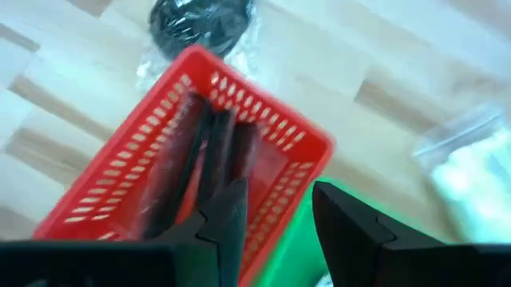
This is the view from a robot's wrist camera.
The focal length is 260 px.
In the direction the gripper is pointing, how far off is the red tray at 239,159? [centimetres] 7.4 cm from the fingertips.
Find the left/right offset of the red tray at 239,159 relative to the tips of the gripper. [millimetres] Estimate: 22 mm to the left.
